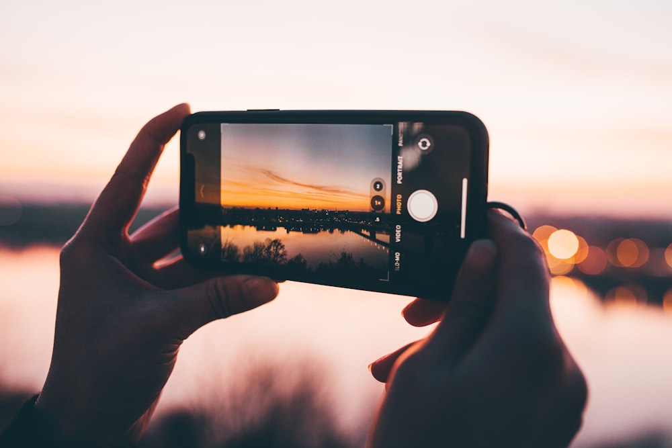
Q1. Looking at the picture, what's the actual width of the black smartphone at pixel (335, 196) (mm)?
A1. 85 mm

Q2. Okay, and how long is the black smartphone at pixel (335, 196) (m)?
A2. Around 0.149 m long.

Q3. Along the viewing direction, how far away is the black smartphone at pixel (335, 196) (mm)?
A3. That's 237 mm.

